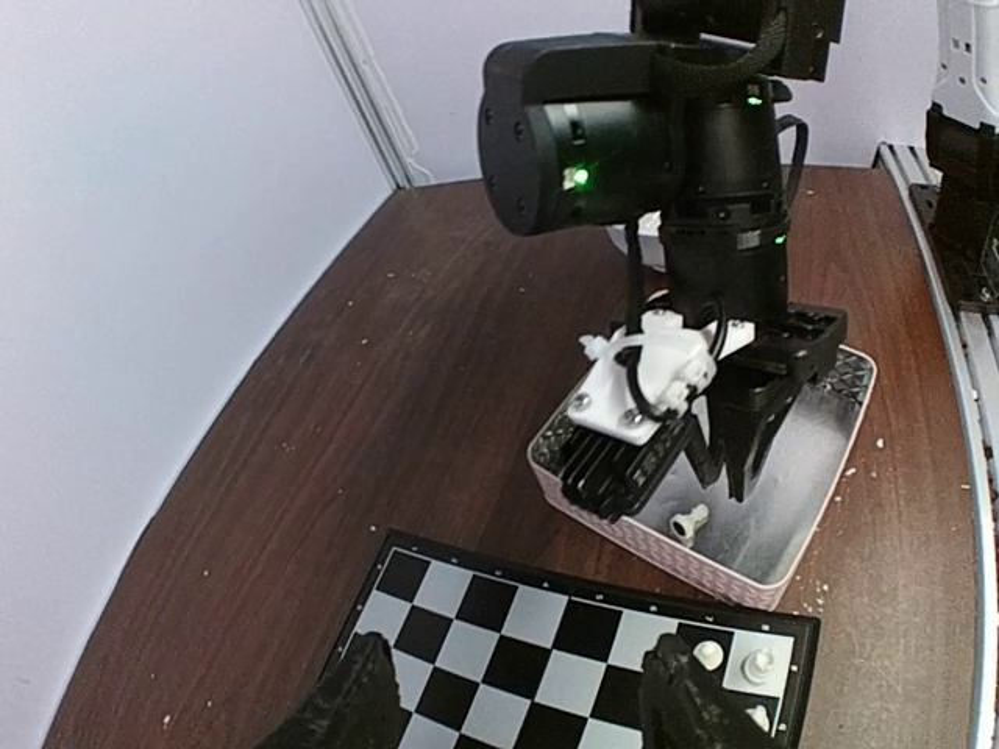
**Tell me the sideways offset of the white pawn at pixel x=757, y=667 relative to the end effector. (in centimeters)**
12.3 centimeters to the right, roughly.

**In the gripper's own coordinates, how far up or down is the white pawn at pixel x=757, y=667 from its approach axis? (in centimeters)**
Move 13.5 centimeters down.

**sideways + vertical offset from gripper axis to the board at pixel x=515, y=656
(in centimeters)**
Go 0.1 centimeters to the left and 16.0 centimeters down.

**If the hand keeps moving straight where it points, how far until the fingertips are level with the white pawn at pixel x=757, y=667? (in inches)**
About 3.3 inches along the axis.

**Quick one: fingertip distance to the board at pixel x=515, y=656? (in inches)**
About 7.9 inches straight-line.

